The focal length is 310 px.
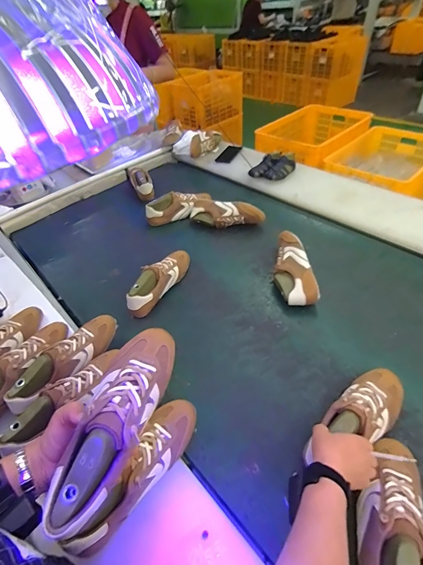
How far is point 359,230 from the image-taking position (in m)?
1.080

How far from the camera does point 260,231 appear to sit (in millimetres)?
1100

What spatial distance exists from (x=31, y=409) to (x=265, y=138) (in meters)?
1.674

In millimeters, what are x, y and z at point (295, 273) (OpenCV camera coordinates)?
(224, -30, 857)

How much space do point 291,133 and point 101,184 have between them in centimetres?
133.0

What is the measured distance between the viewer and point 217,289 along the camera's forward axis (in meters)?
0.925

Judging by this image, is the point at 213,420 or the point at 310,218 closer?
the point at 213,420

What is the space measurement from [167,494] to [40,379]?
31.7 cm

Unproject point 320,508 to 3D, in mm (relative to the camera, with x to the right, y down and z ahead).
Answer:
(131, 272, 411)

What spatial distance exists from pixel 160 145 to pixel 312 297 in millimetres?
1195

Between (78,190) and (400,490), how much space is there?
1403 millimetres

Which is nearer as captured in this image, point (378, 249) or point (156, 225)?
point (378, 249)

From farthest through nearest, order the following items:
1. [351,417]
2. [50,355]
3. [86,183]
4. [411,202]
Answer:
[86,183]
[411,202]
[50,355]
[351,417]

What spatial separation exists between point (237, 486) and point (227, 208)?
2.623 feet

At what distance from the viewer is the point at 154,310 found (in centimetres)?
88.4

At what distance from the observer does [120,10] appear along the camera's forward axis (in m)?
1.405

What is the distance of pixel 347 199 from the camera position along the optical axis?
1.138 metres

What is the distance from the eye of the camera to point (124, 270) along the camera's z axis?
1.000m

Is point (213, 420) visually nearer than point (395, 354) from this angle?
Yes

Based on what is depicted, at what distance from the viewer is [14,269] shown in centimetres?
96.6

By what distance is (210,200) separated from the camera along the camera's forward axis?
3.764 ft

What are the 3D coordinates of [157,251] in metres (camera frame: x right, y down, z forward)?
(-0.185, -0.110, 1.053)

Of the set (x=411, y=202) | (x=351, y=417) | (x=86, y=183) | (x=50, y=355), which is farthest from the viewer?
(x=86, y=183)
